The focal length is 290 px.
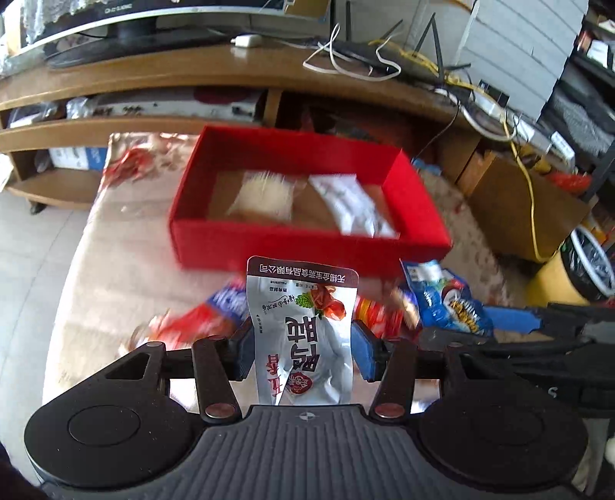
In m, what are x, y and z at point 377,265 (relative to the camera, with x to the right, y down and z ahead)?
(0.073, 0.007, 0.293)

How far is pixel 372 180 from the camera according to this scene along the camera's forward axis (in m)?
0.42

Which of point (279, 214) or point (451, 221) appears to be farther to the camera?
point (451, 221)

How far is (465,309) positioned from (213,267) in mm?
227

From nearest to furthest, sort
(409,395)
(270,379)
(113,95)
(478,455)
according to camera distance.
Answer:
(478,455) < (409,395) < (270,379) < (113,95)

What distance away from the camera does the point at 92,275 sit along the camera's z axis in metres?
0.24

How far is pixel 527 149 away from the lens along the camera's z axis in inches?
17.04

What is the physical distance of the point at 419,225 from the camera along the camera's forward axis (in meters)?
0.34

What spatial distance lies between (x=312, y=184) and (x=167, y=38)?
0.47 m

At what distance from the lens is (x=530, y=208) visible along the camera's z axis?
494mm

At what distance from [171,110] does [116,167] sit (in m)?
0.13

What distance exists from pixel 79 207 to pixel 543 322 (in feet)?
2.45

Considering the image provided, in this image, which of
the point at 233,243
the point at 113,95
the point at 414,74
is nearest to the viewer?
the point at 233,243

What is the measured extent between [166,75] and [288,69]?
0.18 m

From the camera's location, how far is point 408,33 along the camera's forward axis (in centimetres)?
57.4

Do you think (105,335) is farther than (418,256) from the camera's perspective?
No

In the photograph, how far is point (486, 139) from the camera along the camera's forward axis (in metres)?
0.47

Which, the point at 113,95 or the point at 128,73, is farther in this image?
the point at 113,95

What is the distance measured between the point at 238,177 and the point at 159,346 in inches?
12.74

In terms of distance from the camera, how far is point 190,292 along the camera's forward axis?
0.854ft

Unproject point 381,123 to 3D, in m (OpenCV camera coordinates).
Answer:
(0.142, -0.260, 0.495)

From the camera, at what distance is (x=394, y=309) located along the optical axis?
293 millimetres

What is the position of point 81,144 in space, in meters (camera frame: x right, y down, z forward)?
(-0.410, -0.210, 0.371)
